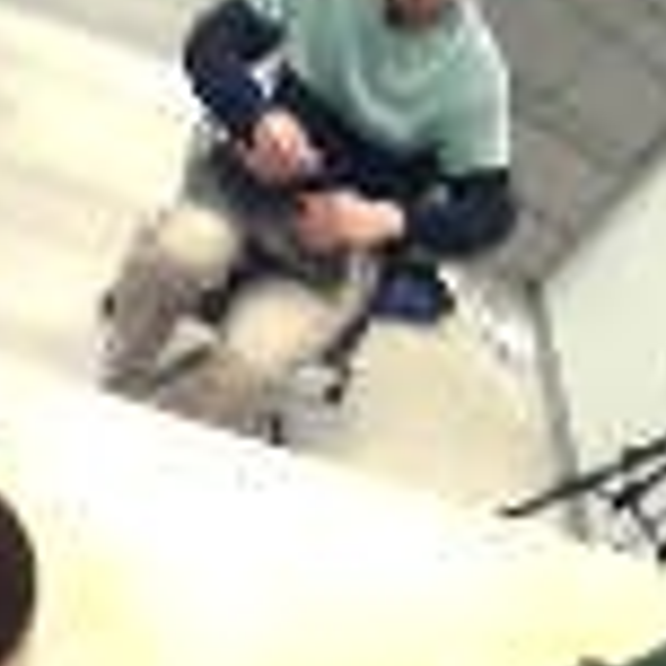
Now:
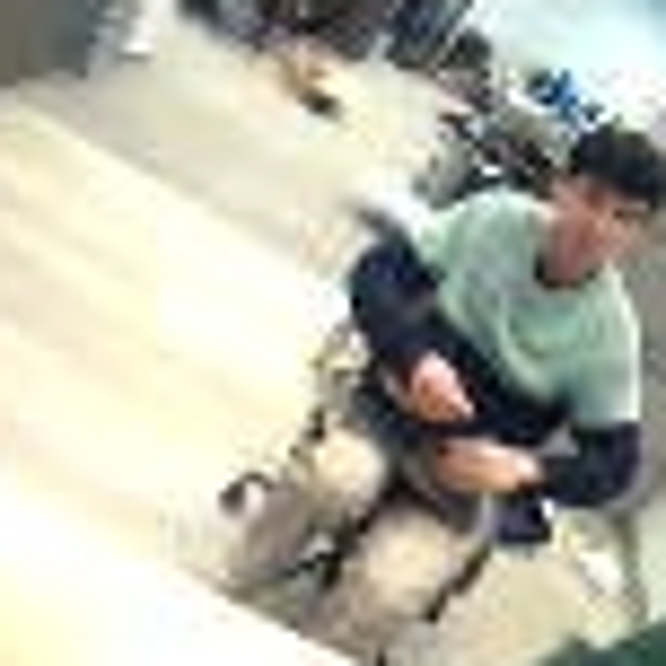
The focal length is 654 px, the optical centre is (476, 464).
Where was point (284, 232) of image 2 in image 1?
[147, 28]
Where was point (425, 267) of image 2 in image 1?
[265, 22]
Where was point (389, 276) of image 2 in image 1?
[229, 36]
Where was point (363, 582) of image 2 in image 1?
[233, 360]
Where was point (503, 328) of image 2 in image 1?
[355, 77]
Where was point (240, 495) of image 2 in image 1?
[113, 299]
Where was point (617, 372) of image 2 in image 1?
[482, 111]
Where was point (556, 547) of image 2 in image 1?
[463, 321]
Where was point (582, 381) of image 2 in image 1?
[445, 124]
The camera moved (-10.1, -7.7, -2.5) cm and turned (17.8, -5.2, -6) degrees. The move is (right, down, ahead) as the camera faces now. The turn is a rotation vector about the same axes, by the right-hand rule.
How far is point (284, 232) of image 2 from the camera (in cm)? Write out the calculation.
Same point in image 1: (147, 28)
Lens distortion: too large to triangulate
Depth ≈ 277.4 cm
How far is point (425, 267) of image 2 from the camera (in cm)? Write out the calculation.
Same point in image 1: (265, 22)
Lens distortion: too large to triangulate
Depth ≈ 122.8 cm
